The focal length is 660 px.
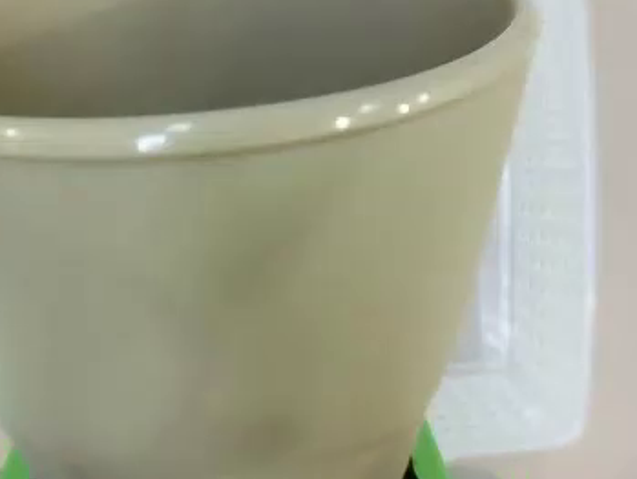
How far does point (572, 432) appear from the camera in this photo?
0.26m

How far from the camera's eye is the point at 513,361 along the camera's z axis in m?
0.33

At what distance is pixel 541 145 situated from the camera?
1.066ft

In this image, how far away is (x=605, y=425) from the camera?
1.103 ft

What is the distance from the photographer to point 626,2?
0.32 metres

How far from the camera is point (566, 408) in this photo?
26.3 centimetres

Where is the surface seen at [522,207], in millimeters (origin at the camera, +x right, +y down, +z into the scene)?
(105, -16, 328)

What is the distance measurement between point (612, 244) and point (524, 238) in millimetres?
52

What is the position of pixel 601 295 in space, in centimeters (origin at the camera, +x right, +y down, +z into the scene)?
(15.2, 3.0, 33.2)

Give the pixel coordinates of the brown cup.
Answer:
(199, 244)

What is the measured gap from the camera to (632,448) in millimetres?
337

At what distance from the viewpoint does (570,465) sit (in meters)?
0.34

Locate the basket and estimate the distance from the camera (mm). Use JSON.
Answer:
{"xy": [544, 169], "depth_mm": 326}

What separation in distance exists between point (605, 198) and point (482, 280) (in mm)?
81
